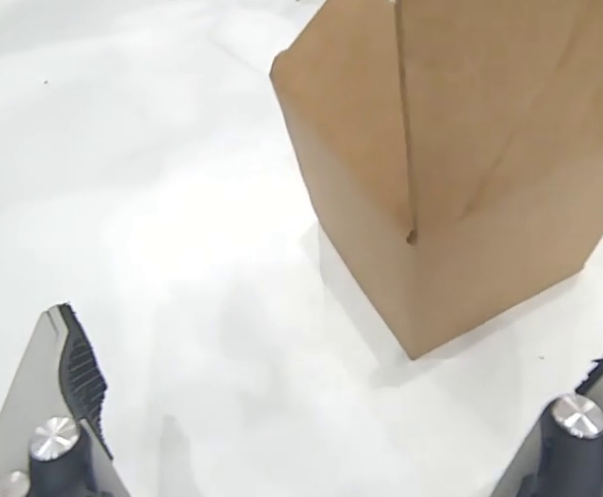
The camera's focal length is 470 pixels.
From where this photo was taken, how far away is the spot at pixel [591, 157] in centimeters? -> Roughly 12 centimeters.
Please verify whether the lens is less than 32 centimeters from the spot at pixel [87, 222]. Write 1 for yes and 0 for no. -> 1
How much distance lies between the spot at pixel [448, 396] and the spot at pixel [345, 370], point to point in centimeters? -> Close to 4 centimeters.
Tell me the distance from the viewpoint to the spot at pixel [448, 396]. [centimeters] -> The depth is 17 centimeters.
